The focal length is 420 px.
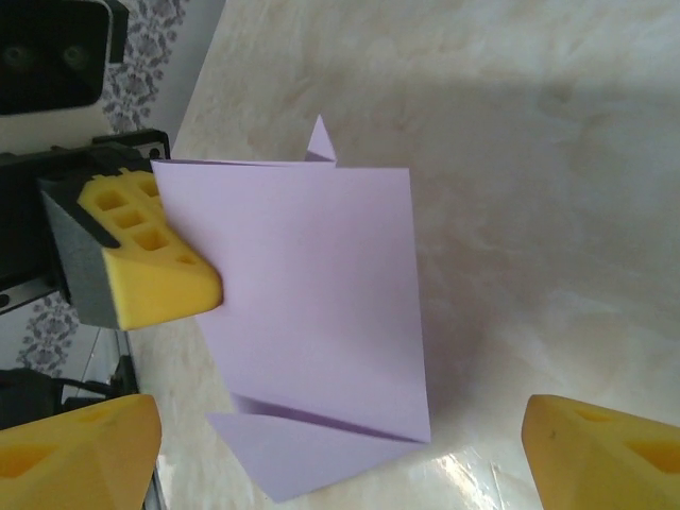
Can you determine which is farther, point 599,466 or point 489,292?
point 489,292

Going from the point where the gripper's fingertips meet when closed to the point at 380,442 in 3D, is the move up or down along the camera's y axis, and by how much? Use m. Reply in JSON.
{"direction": "down", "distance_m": 0.029}

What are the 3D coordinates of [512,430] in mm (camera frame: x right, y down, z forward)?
(60, 59, 144)

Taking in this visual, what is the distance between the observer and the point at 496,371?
153 mm

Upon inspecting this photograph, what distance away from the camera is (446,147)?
0.648ft

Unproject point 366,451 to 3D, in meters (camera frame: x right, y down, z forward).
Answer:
(0.010, 0.071, 0.154)

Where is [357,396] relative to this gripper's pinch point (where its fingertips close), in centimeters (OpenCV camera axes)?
(0.5, 1.1, 4.6)

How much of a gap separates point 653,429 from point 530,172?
11.0cm

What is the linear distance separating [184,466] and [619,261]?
13.57 inches

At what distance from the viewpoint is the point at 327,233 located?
11.5 centimetres

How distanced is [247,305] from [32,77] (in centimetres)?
10.8

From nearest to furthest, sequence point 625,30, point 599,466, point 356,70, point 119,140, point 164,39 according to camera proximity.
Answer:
point 599,466 → point 625,30 → point 119,140 → point 356,70 → point 164,39

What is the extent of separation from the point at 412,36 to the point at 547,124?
115mm

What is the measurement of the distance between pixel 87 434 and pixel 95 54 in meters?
0.142

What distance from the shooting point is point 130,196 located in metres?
0.157

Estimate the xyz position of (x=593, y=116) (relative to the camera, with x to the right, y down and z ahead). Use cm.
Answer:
(9.0, -5.1, 14.7)

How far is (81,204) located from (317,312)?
93 millimetres

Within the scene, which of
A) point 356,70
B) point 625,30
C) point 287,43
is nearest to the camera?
point 625,30

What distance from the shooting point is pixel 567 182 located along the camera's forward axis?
0.149m

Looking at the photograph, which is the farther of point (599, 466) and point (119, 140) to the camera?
point (119, 140)

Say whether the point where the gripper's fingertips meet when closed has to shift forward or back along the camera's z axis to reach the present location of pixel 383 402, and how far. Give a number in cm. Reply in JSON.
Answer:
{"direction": "forward", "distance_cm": 4.3}

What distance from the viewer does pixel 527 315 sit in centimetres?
14.9

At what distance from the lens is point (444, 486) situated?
0.159 m

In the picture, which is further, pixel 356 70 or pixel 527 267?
pixel 356 70

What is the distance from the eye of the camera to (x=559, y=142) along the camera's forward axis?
15.5 cm

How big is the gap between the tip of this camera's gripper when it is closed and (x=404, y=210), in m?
0.050

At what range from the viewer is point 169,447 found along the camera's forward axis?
37.2cm
